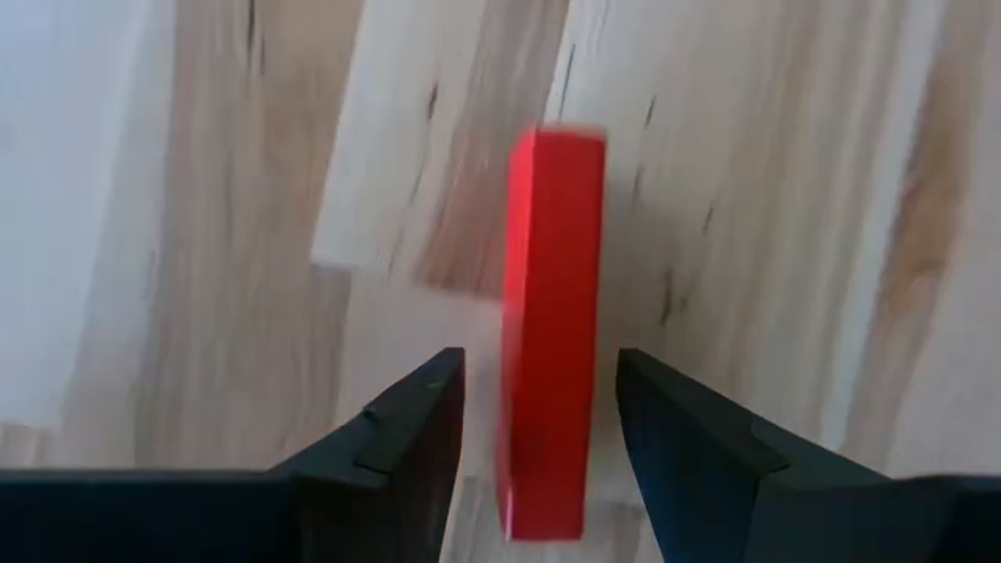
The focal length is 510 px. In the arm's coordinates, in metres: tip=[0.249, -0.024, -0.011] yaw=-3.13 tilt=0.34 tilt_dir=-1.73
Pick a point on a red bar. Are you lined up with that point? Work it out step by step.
Red bar: pixel (551, 338)
Where the gripper would land: (550, 374)
Offset right in the image ≈ -0.003 m
Offset up in the image ≈ 0.011 m
Image right, in the arm's axes = (cos(yaw), sin(yaw)) = (cos(-3.13), sin(-3.13)) = (-1.000, -0.012)
Image up, in the arm's axes = (-sin(yaw), cos(yaw)) = (0.012, -1.000)
Move = offset right · image right + offset up · image up = -0.003 · (-1.000, -0.012) + 0.011 · (0.012, -1.000) = (0.003, -0.011) m
Target = tip + move = (0.249, -0.024) + (0.003, -0.011) = (0.252, -0.035) m
Distance to move = √(0.003² + (-0.011)²) = 0.011 m
Lined up (within 0.02 m)? 0.011 < 0.02, so yes
